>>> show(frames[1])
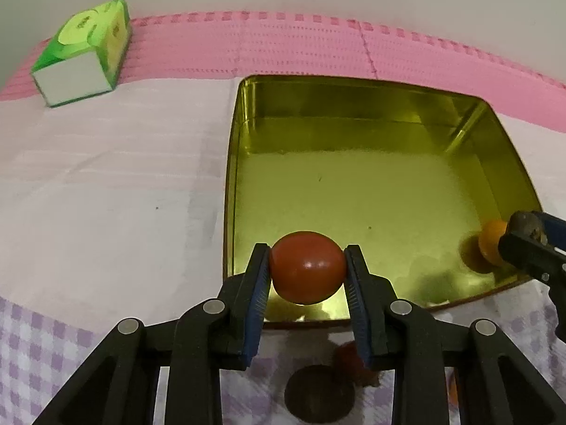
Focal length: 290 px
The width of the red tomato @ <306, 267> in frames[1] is 0.03 metres.
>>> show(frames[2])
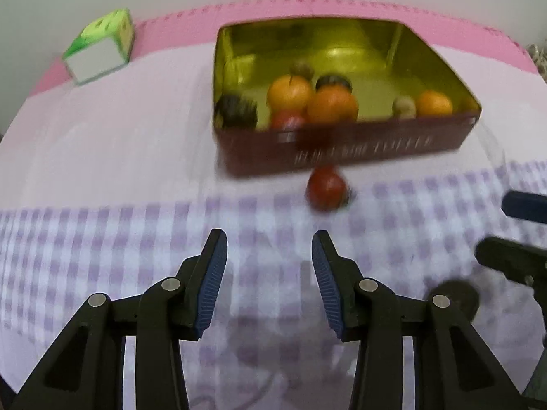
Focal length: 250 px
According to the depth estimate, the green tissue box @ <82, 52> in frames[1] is 0.21 metres from the camera.
